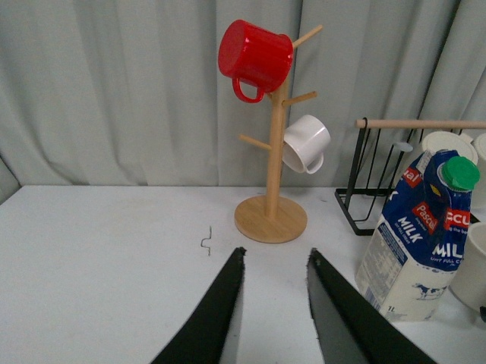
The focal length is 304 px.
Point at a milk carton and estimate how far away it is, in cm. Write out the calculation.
Location: (417, 236)
Edge pixels: (382, 210), (464, 244)
Apparent size = √((464 - 382)² + (244 - 210)²) = 89 px
Physical size ≈ 9.7 cm
Distance from the camera = focal length · physical size / apparent size = 304 · 9.7 / 89 = 33.1 cm
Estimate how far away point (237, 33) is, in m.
0.345
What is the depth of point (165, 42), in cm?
44.8
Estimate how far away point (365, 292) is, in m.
0.388
